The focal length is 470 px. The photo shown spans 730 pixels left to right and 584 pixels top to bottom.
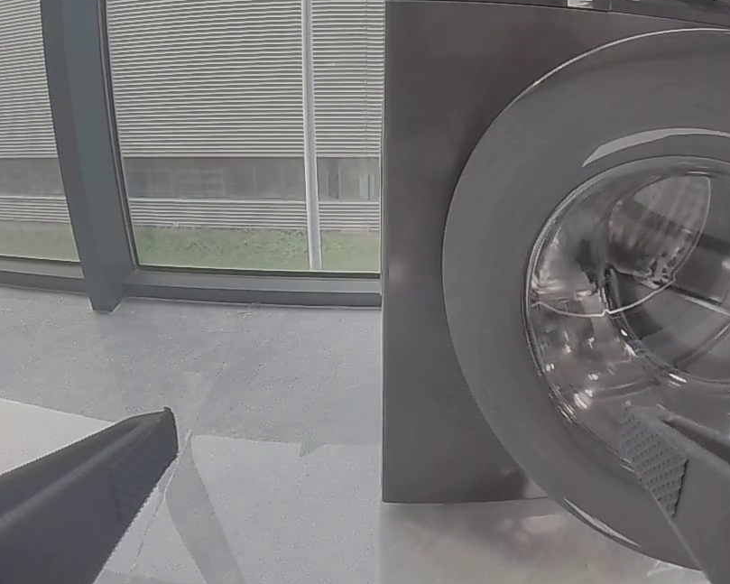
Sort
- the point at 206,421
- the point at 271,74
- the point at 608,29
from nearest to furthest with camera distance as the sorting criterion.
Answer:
the point at 608,29, the point at 206,421, the point at 271,74

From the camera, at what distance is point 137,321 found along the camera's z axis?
1.172 m

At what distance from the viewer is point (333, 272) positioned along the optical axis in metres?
1.278

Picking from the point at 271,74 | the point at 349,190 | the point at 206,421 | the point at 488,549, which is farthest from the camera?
the point at 349,190

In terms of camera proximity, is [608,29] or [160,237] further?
[160,237]

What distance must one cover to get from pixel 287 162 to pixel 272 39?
30.4 centimetres

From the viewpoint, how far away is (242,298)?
49.15 inches

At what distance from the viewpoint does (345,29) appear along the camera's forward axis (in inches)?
37.32

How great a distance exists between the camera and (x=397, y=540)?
0.692 meters

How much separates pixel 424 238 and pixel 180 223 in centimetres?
93.9

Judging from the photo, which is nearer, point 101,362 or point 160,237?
point 101,362

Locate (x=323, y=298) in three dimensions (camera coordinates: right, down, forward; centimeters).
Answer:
(-10.8, 1.9, 123.6)

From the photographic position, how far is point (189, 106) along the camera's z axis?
3.471 feet

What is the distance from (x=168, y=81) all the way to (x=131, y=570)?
1014mm

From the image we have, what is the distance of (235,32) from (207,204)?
17.75 inches

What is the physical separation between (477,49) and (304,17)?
2.362 feet

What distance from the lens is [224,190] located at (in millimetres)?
1171

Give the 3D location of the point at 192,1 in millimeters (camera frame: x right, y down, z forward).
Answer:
(-417, -658, 923)

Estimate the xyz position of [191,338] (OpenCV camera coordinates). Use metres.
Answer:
(-0.416, 0.121, 1.123)

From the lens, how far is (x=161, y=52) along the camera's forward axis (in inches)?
38.96

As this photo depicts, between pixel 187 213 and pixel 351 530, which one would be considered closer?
pixel 351 530

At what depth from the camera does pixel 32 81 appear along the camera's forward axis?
102.2 centimetres

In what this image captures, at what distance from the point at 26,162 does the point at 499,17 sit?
135.2 centimetres
